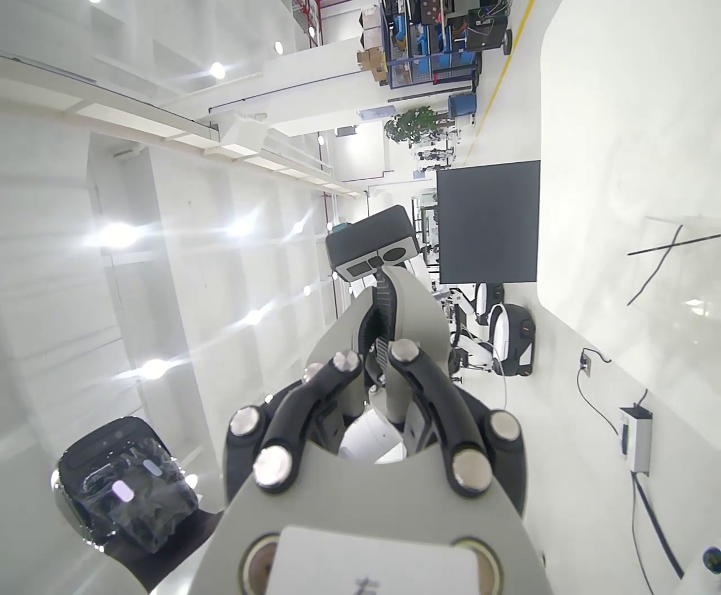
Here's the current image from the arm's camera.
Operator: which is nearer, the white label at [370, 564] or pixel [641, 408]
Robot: white label at [370, 564]
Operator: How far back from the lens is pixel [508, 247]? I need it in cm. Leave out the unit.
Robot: 167.0
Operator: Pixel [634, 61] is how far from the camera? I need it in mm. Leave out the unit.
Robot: 295
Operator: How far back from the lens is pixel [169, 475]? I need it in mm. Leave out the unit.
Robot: 426
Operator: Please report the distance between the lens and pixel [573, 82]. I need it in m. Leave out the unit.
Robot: 0.447
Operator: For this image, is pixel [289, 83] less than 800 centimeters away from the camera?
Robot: Yes.
